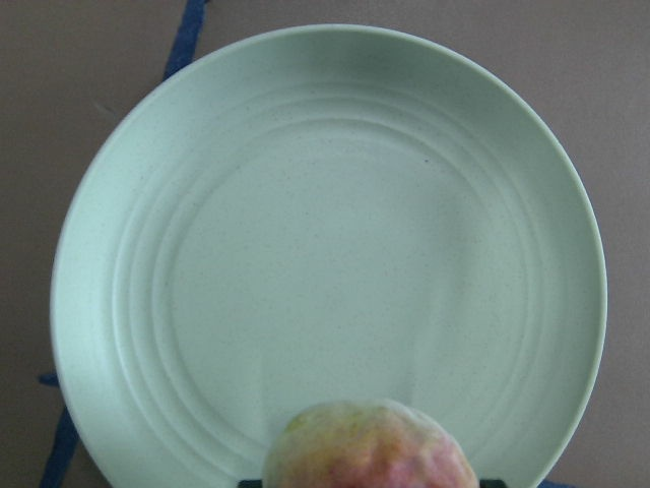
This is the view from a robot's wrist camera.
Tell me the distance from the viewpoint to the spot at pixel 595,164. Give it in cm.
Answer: 23.6 cm
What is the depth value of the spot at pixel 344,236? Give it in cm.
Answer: 21.5 cm
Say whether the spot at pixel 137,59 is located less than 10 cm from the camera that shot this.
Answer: No
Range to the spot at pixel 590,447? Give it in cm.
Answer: 23.9 cm
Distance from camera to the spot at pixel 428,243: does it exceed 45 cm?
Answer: No
